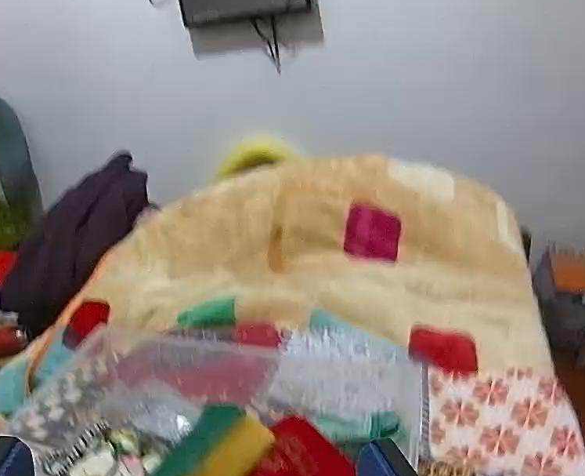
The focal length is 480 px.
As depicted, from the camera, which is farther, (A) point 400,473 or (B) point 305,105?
(B) point 305,105

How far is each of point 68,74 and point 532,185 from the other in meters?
1.652

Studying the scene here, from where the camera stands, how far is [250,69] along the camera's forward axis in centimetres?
150.3

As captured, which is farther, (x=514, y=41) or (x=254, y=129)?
(x=254, y=129)

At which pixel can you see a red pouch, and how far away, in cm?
(305,470), 23.7 cm

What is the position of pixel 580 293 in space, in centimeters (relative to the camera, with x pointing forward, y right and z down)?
(121.1, 83.8, 11.5)

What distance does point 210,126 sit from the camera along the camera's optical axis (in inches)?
63.06

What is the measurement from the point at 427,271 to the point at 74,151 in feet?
4.844

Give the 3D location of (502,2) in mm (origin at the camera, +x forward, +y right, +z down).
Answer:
(1277, 676, -740)

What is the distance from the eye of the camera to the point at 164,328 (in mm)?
666

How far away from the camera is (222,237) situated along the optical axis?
0.785m

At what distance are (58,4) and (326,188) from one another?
1.349 metres

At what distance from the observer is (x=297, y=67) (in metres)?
1.478

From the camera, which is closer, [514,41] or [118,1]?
[514,41]

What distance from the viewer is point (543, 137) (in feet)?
4.665

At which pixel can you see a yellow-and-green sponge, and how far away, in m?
(211, 458), 0.226 m

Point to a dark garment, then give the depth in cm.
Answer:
(81, 234), 87.9 cm

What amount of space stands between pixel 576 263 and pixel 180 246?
3.946 ft

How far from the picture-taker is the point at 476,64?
1.377 m

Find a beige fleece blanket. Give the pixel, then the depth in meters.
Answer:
[363, 274], 0.679 meters

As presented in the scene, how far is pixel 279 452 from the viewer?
0.245 metres
